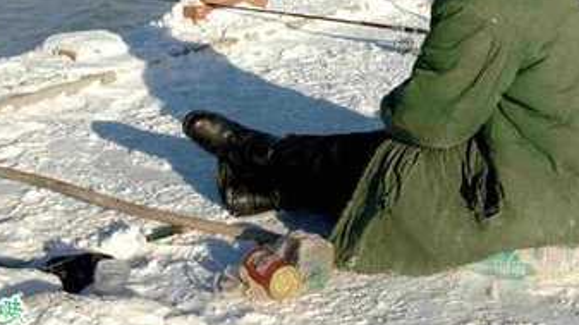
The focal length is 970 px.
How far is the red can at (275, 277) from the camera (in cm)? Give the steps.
Endpoints: (240, 275), (303, 275)
Real size ≈ 25.5 cm
Apparent size = 303 - 240 = 63 px
Depth = focal length · real size / apparent size = 970 · 25.5 / 63 = 392.6 cm
